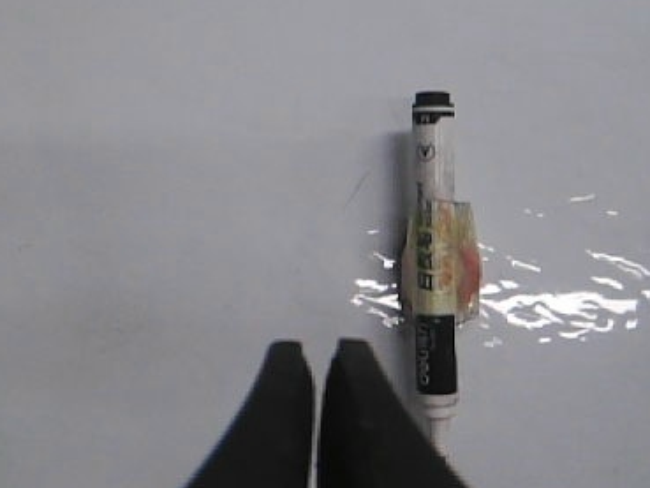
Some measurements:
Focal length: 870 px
Determine whether the spot at (x=85, y=358) is located at a distance greater than 67 centimeters from the camera. (Y/N)
N
From this vantage point, how far off is the spot at (x=67, y=339)? I need it in cm.
32.3 centimeters
How far does the camera sit from the spot at (x=134, y=476)? I need it in cm.
32.6 centimeters
is the camera less than 20 centimeters away from the spot at (x=41, y=4)
(Y/N)
N
Tell me the distance from the viewpoint to the spot at (x=647, y=307). I need it in cm.
33.5 centimeters
